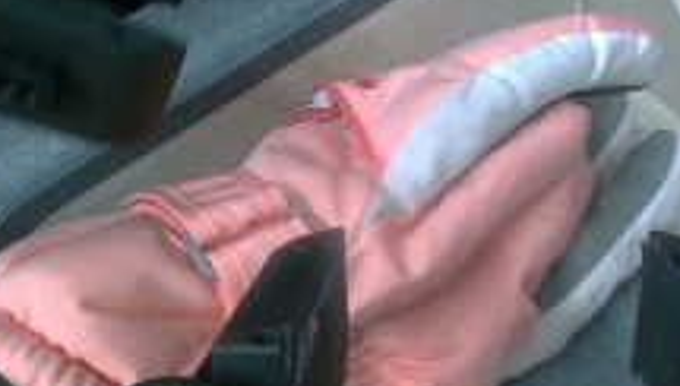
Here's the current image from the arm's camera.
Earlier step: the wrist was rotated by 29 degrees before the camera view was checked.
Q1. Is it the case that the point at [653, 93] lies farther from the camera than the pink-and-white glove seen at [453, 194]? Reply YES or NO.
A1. YES.

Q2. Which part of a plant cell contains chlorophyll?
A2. The chloroplasts

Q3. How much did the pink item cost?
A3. The photo doesn't show a price, so I can't tell what it cost.

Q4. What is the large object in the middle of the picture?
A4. A pink and white padded glove

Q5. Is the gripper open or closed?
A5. It's open

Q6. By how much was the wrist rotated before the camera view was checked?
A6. The wrist was rotated by 29 degrees.

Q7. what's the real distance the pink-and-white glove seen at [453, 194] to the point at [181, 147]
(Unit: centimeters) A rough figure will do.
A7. ~12 cm.

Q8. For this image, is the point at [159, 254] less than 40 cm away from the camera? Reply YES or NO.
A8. YES.

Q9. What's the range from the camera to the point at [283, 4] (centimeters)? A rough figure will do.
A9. ~130 cm.

